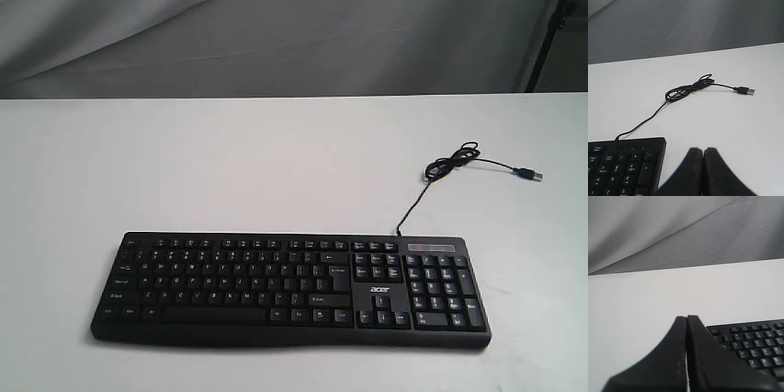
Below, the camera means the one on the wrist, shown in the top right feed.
Operator: How much more forward travel do the fingers need to be level with the keyboard seen at [595, 176]? Tell me briefly.
Robot: About 167 mm along the axis.
Operator: left or right for the keyboard seen at [595, 176]
Tell me briefly.
Robot: From what I can see, left.
